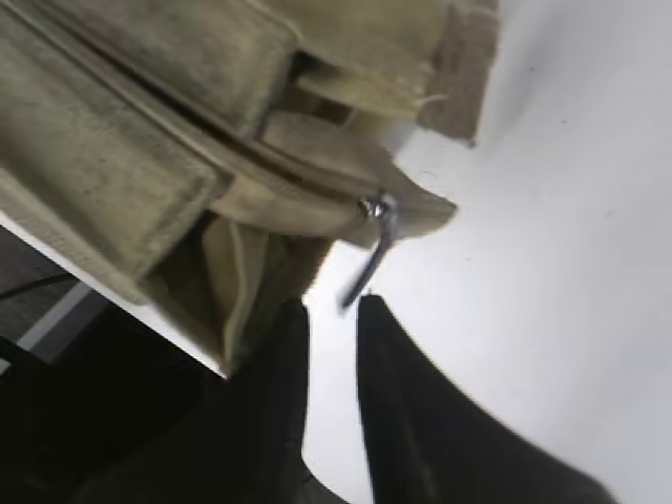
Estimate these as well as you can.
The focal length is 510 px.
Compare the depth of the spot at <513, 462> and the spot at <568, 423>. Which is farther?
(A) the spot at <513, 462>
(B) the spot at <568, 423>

B

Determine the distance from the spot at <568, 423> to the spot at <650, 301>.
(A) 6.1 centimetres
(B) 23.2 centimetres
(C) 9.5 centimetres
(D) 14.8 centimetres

C

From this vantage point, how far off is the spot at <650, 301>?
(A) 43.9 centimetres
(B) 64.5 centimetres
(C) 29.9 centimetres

C

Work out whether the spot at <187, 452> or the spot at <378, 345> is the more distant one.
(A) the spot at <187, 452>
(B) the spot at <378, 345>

B

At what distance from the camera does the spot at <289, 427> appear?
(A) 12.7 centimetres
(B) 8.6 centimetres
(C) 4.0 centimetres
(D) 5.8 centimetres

B

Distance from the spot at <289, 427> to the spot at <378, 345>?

2.1 centimetres

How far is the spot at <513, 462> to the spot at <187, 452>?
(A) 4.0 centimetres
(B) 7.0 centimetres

A

